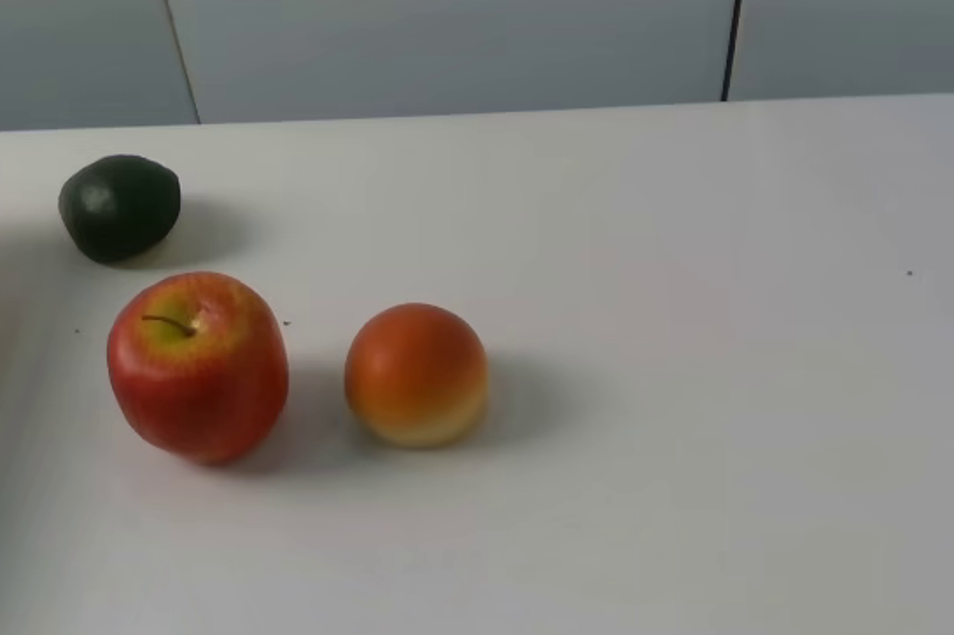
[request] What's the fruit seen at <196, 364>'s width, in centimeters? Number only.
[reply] 7.6
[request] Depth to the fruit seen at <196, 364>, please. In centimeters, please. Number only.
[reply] 44.3
